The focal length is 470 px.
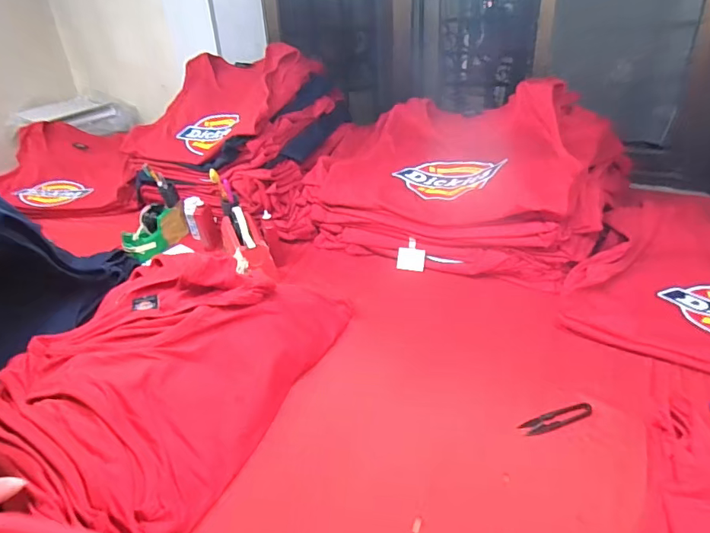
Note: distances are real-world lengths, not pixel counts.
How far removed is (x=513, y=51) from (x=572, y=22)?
13.04 inches

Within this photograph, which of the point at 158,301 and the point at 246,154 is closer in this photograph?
the point at 158,301

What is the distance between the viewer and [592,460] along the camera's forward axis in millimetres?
571

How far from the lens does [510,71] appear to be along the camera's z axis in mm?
1726

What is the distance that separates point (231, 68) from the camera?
127.7cm

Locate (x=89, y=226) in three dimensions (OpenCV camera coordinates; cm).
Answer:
(-74.2, -11.1, 127.0)

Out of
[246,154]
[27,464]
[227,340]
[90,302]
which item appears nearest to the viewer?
[27,464]

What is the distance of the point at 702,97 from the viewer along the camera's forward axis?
1.27 m

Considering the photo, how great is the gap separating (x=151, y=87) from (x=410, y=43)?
91.4 cm

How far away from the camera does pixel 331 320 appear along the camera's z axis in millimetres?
785

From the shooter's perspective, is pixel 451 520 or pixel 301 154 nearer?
pixel 451 520

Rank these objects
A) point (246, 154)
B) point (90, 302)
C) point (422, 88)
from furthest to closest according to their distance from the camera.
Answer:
point (422, 88), point (246, 154), point (90, 302)

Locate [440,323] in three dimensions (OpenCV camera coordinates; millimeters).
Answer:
(143, 96, 803)

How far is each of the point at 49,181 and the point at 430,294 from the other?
1282 millimetres

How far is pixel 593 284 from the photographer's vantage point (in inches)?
31.22

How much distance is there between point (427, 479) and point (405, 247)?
1.588 ft

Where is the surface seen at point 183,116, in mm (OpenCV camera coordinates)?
(-475, -414, 1269)

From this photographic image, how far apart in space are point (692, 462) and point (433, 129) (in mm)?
790

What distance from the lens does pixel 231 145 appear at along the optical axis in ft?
3.39

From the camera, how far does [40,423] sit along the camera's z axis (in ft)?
1.85

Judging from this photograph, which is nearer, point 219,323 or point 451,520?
point 451,520

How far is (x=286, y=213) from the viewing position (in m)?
1.04

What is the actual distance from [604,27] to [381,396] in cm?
127.4
